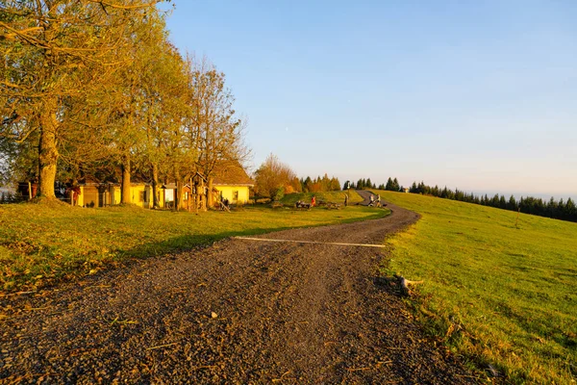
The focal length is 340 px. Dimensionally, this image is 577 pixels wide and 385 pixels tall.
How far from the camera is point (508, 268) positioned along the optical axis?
14945 millimetres

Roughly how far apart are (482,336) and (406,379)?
2.33 m

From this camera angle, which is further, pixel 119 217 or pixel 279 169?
pixel 279 169

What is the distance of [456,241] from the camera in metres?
21.8

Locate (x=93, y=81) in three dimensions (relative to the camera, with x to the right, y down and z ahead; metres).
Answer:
(-6.61, -3.77, 11.49)

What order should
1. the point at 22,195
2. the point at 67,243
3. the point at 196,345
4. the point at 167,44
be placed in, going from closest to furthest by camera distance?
the point at 196,345 < the point at 67,243 < the point at 167,44 < the point at 22,195

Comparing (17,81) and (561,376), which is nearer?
(561,376)

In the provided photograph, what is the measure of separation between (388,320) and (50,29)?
26.6 ft

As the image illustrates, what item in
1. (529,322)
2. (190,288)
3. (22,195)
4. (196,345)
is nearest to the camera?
(196,345)

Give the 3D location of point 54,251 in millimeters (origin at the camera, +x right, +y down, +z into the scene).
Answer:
(-5730, 1447, 8289)

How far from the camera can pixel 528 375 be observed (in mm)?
4016

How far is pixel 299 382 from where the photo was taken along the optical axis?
11.1 ft

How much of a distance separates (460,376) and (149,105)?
2606 cm

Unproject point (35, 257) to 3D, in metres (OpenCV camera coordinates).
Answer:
(-5.78, 1.48, 7.72)

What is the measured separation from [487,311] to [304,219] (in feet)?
65.3

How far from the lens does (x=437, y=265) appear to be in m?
12.6

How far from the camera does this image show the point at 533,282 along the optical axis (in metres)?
12.6

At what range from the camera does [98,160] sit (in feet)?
72.4

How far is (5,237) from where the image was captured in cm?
903

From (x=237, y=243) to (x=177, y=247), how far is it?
5.96 ft

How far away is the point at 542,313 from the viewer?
874 cm

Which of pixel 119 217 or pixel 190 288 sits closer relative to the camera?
pixel 190 288

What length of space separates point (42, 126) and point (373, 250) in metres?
16.0
